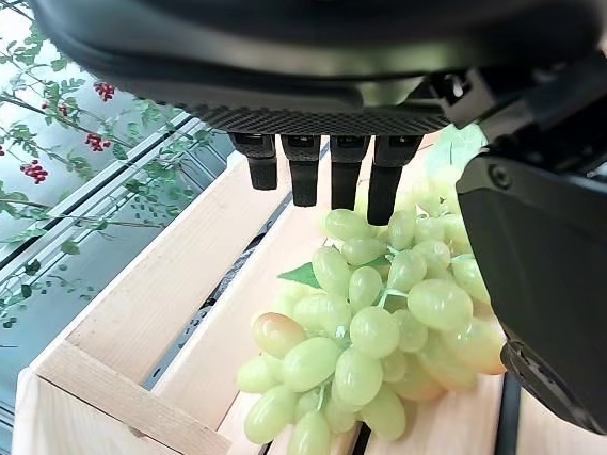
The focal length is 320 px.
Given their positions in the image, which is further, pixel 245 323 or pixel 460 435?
pixel 245 323

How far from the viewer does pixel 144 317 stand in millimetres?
229

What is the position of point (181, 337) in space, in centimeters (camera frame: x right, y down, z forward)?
(-8.8, 8.0, 23.9)

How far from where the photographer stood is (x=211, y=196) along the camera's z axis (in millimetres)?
284

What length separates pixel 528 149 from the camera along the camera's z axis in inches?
2.09

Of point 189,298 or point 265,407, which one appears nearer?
point 265,407

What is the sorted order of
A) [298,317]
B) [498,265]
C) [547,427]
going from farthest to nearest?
[298,317], [547,427], [498,265]

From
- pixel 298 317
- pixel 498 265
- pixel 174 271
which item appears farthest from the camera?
pixel 174 271

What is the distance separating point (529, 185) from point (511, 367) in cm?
5.2

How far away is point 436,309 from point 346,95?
0.095m

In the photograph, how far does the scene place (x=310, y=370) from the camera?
137 millimetres

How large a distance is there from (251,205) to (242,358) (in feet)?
0.438

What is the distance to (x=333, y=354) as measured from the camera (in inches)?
5.45

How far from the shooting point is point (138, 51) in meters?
0.049

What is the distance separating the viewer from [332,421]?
5.57 inches

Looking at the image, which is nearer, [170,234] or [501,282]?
[501,282]

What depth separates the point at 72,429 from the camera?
17.3cm

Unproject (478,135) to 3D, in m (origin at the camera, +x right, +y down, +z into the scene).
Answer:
(0.146, -0.077, 0.264)

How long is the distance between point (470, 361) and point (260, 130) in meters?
0.126

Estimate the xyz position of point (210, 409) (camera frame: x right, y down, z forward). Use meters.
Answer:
(-0.065, 0.130, 0.232)

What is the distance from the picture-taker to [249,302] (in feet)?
0.898

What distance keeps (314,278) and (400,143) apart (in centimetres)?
8.3

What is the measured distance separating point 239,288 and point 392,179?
18.1cm
